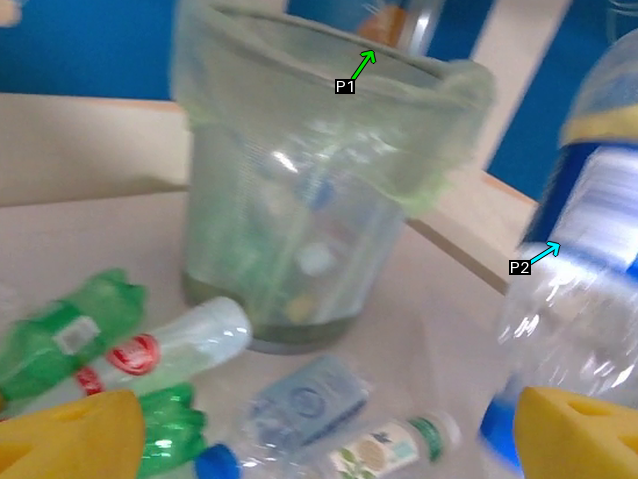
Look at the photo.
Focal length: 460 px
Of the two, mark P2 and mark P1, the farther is mark P1.
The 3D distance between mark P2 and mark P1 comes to 43.1 centimeters.
